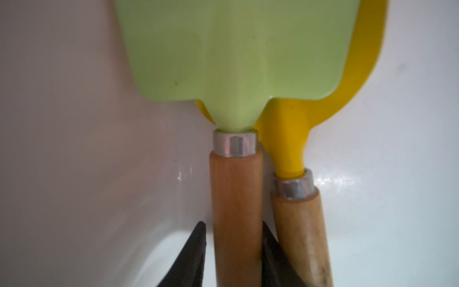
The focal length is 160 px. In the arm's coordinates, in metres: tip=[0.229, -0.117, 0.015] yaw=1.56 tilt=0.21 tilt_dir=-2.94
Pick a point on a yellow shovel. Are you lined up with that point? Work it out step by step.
Yellow shovel: pixel (286, 139)
Spot straight below the gripper: (230, 232)
Error right in the image ≈ 0.024 m
Error up in the image ≈ 0.057 m
Image right, in the arm's axes = (cos(yaw), sin(yaw)) = (cos(1.56), sin(1.56)) = (0.011, 1.000)
Image up, in the arm's axes = (-sin(yaw), cos(yaw)) = (-1.000, 0.011)
Move = error right · image right + error up · image up = 0.024 · (0.011, 1.000) + 0.057 · (-1.000, 0.011) = (-0.057, 0.025) m
Goal = tip + move = (0.229, -0.117) + (-0.057, 0.025) = (0.172, -0.092) m
Length of the move = √((-0.057)² + 0.025²) = 0.062 m
Lined up (within 0.02 m)? 0.062 ≥ 0.02, so no
